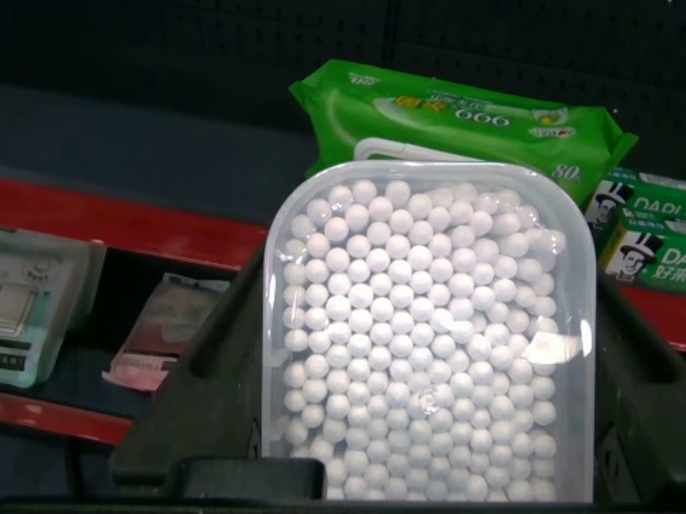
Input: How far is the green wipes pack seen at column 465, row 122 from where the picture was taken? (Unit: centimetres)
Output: About 28.3 cm.
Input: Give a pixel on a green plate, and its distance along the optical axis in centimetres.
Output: I don't see the green plate anywhere in the frame.
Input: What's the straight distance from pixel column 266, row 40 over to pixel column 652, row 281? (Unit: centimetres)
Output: I get 49.9 cm.
